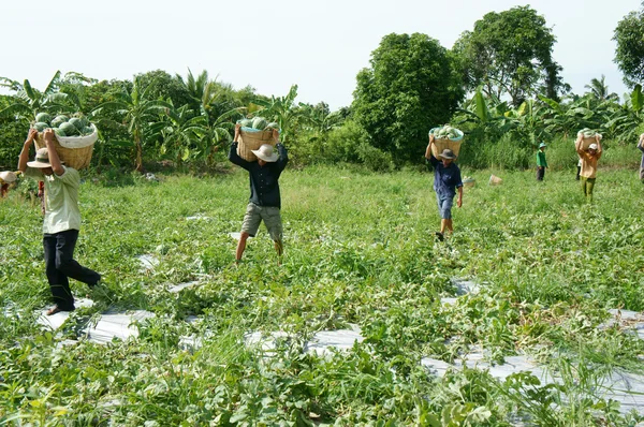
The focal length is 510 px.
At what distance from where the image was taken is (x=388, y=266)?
5504 mm

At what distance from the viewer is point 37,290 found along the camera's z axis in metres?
5.10

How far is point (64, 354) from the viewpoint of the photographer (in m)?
3.47

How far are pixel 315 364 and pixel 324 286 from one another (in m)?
1.57

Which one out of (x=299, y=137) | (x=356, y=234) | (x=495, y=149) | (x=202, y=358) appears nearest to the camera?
(x=202, y=358)

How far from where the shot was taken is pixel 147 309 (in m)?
4.69

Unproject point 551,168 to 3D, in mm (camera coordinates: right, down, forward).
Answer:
(8737, -1698, 19484)

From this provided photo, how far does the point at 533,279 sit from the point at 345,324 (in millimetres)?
1917

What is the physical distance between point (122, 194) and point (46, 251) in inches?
366

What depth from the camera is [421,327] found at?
3945 mm

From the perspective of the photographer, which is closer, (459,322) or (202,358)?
(202,358)

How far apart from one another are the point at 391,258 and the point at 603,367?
264 cm

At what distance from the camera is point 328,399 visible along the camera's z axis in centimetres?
298

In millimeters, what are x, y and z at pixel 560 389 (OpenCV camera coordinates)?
(1295, 958, 2771)

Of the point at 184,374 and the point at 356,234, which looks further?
the point at 356,234

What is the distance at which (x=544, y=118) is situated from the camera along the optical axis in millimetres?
22797

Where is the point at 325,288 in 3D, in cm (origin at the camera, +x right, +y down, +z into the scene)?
(4, 71, 487)

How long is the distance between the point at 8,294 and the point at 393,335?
3.69m

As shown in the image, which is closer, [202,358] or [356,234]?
[202,358]

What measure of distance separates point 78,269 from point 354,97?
20141 mm

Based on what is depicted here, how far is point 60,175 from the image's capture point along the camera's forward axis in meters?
4.68

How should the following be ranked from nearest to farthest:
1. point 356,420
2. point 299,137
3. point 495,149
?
point 356,420
point 495,149
point 299,137

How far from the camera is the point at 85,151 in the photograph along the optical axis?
16.2 feet
